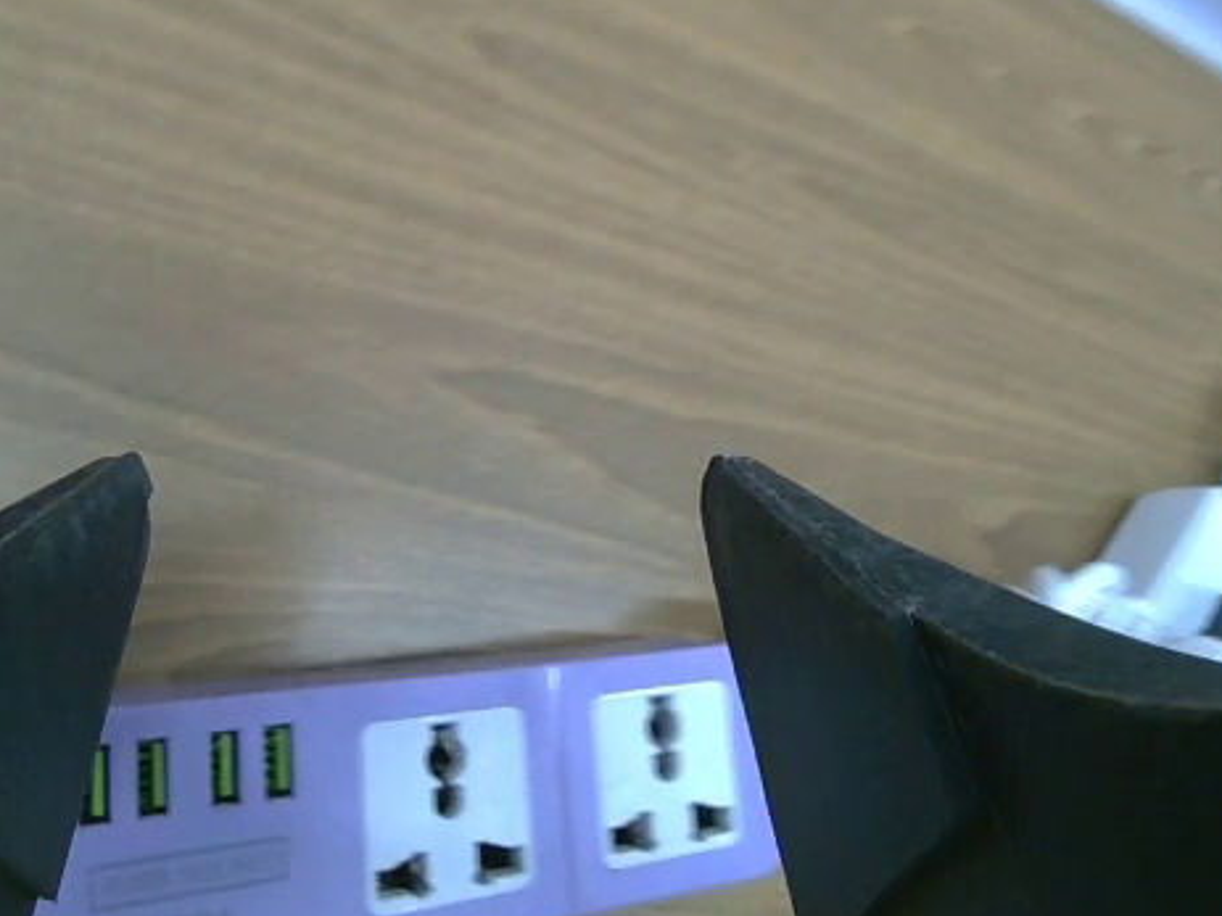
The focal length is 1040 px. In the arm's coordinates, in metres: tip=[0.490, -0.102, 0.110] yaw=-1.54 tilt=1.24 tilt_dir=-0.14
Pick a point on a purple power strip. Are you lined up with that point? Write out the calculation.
Purple power strip: pixel (315, 824)
Where the gripper would land if it went straight down: (266, 551)
Offset right in the image ≈ 0.003 m
Offset up in the image ≈ -0.052 m
Image right, in the arm's axes = (cos(yaw), sin(yaw)) = (cos(-1.54), sin(-1.54)) = (0.031, -1.000)
Image up, in the arm's axes = (-sin(yaw), cos(yaw)) = (1.000, 0.031)
Move = offset right × image right + offset up × image up = 0.003 × (0.031, -1.000) + (-0.052) × (1.000, 0.031) = (-0.052, -0.005) m
New position = tip + move = (0.490, -0.102) + (-0.052, -0.005) = (0.438, -0.107) m
Length of the move = √((-0.052)² + (-0.005)²) = 0.052 m
Lined up (within 0.02 m)? 0.052 ≥ 0.02, so no
